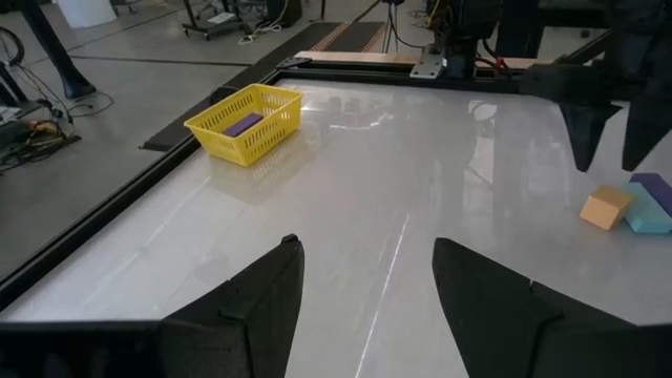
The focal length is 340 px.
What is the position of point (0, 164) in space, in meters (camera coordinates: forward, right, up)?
(2.298, -2.308, 0.188)

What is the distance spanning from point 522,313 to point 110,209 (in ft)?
1.602

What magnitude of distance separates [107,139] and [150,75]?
121.7 cm

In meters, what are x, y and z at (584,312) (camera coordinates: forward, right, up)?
(0.061, 0.045, -0.022)

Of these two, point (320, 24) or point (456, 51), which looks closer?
point (456, 51)

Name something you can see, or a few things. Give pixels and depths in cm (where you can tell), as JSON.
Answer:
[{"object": "purple bar", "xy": [658, 194]}, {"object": "orange cube", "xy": [606, 206], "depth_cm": 32.9}, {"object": "yellow tray", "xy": [244, 122]}, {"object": "mint-teal bar", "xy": [648, 216], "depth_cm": 32.8}]

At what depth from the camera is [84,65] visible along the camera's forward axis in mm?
3758

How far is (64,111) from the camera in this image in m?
2.788

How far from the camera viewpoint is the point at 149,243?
39.0 centimetres

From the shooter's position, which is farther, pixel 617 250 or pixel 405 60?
pixel 405 60

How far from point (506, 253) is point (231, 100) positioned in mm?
452

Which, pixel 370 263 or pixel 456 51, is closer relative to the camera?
pixel 370 263

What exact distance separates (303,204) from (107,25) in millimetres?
6233

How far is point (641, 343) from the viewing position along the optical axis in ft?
0.135

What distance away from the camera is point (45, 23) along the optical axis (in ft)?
8.982

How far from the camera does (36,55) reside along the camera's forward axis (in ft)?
11.017

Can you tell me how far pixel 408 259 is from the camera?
33.7cm

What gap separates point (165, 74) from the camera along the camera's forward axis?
333.4 centimetres
